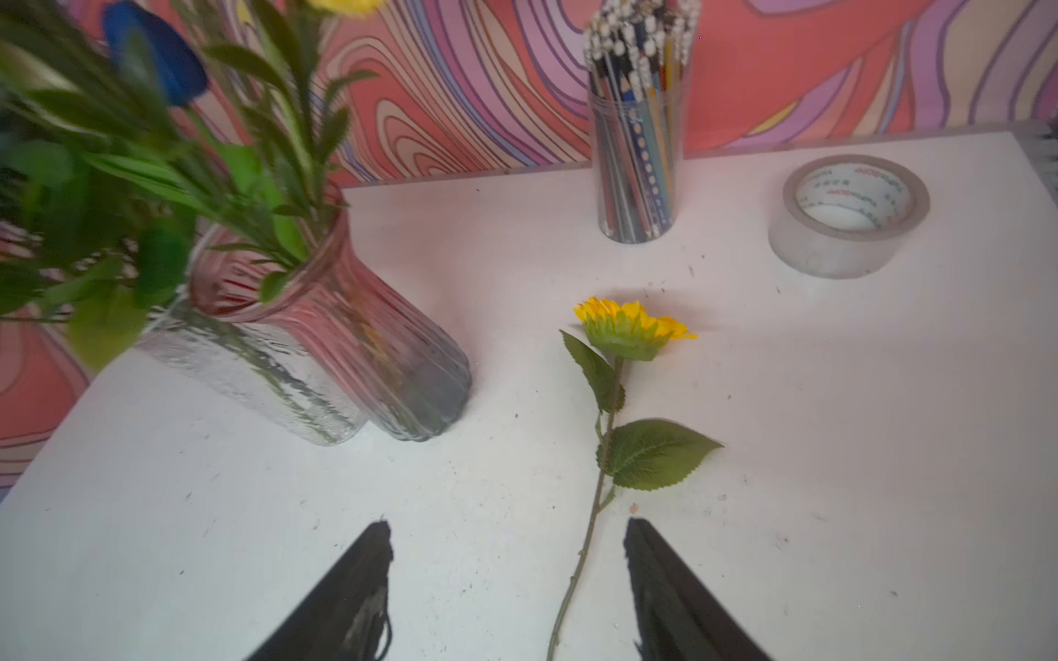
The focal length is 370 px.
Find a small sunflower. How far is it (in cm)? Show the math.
Pixel: (622, 331)
Edges: (625, 357), (641, 305)
Size in pixels = √((641 - 625)² + (357 - 305)²) = 54 px
Real size ≈ 4.3 cm
Distance = focal length · real size / size in pixels = 370 · 4.3 / 54 = 29.5 cm
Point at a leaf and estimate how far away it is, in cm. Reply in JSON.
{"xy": [656, 450], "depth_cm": 28.6}
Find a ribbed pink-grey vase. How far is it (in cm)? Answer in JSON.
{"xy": [394, 361], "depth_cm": 28.9}
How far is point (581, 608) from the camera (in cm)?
26.6
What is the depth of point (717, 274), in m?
0.37
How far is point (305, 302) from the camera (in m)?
0.21
